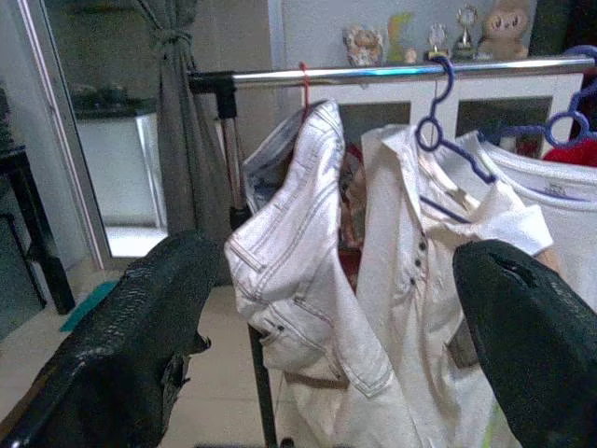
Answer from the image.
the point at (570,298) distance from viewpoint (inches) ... 2.7
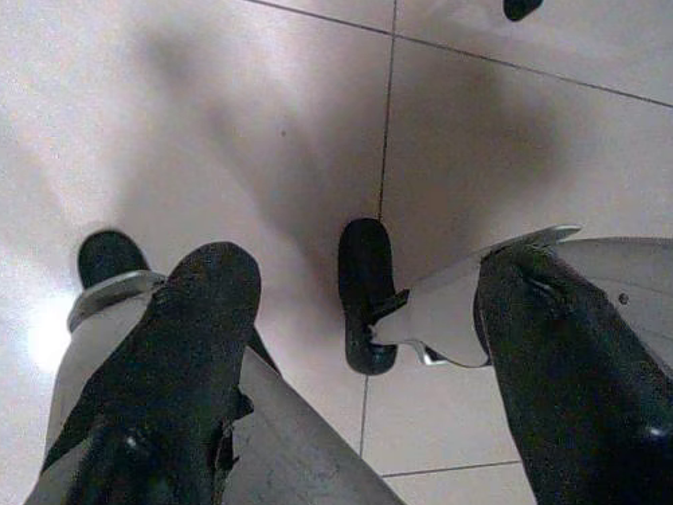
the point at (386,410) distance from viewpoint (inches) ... 27.7
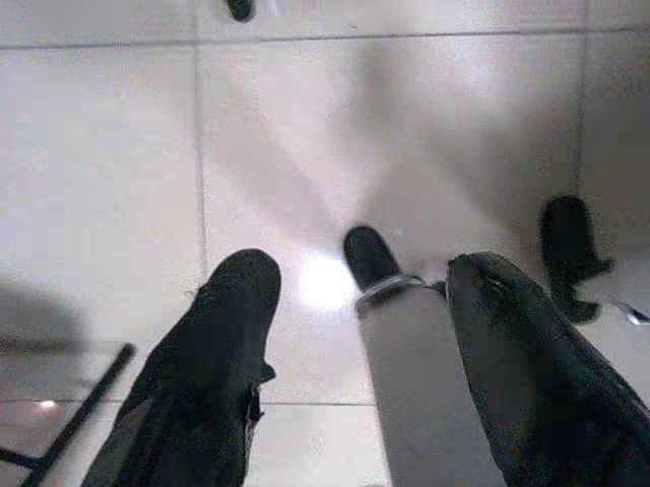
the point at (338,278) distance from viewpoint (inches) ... 25.2
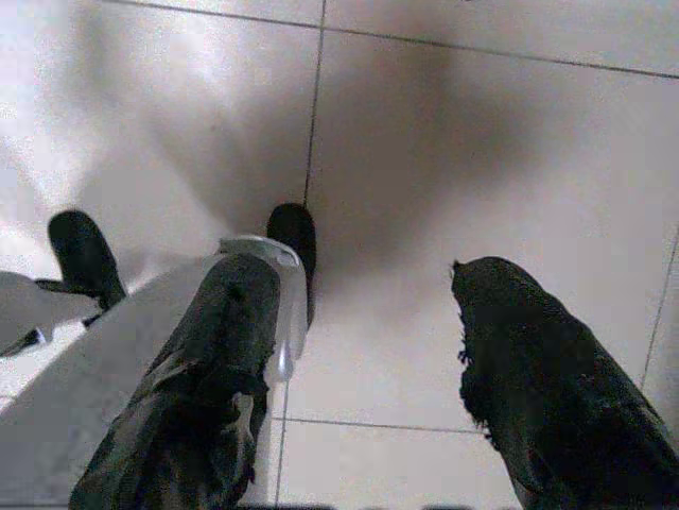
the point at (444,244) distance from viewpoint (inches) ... 23.2
